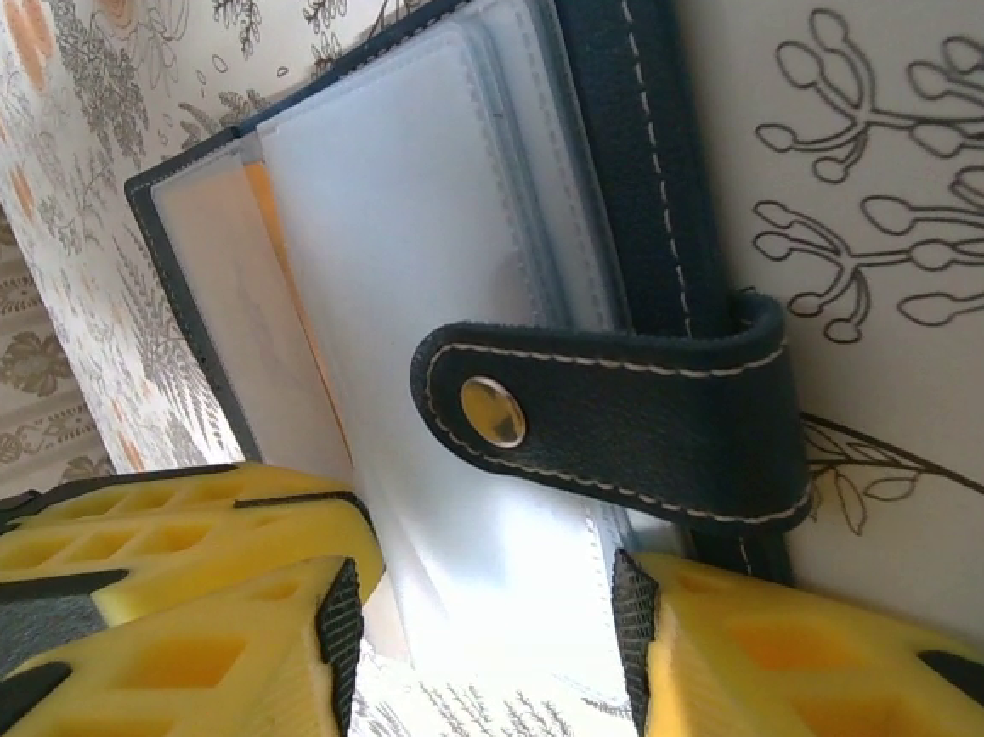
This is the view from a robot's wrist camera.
Query: If the gold-orange card near (x=282, y=248) were picked up and set down at the card holder near (x=614, y=146), which way would it have moved across the image: left or right?
Result: Right
Query: Would a 4 centimeters advance of the gripper leave its fingertips short of the spot where they're even with the gold-orange card near (x=282, y=248)? Answer yes or no.
Result: Yes
Query: The card holder near (x=614, y=146) is where the gold-orange card near (x=282, y=248) needs to go. Does it have to move closer to the camera or farther from the camera?
Result: Closer
